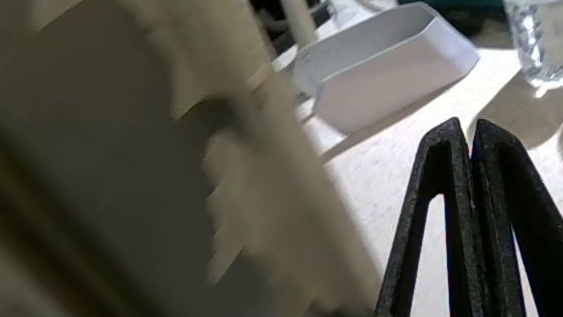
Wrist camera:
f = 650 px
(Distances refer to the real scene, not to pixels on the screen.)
**how far is it the spot at x=423, y=78 to the spot at x=436, y=65**
approx. 1.8 centimetres

**What's the camera's distance to the spot at x=436, y=65?**
approx. 59.8 centimetres

**How far does the spot at x=341, y=35 lie from the point of view of this shot?**
approx. 64.5 centimetres

**Give me the depth of the spot at x=423, y=78.**
approx. 60.0 centimetres

**Estimate the camera's range to the spot at x=392, y=18.**
approx. 63.8 centimetres

**At what distance from the camera does the spot at x=466, y=2 appear?**
approx. 67.5 centimetres

**Find the distance between the spot at x=343, y=43 and the spot at x=341, y=35.**
approx. 0.8 centimetres

